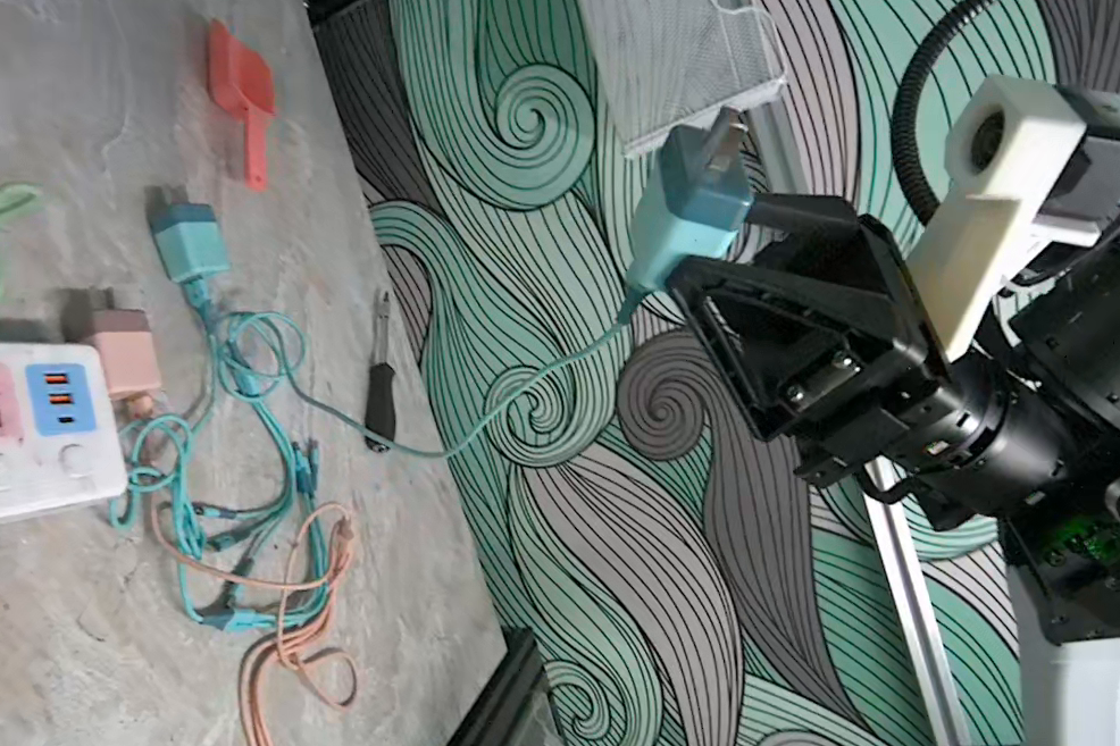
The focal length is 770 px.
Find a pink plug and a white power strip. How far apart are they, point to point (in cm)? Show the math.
Pink plug: at (242, 87), depth ≈ 62.0 cm
White power strip: at (0, 442), depth ≈ 34.9 cm
Offset across the image ≈ 25.0 cm
Depth offset = 62.0 - 34.9 = 27.1 cm
Straight-line distance = √(offset across the image² + depth offset²) = √(25.0² + 27.1²) = 36.9 cm
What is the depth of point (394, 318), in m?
0.813
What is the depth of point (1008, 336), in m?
0.320
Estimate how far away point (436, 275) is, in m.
0.900
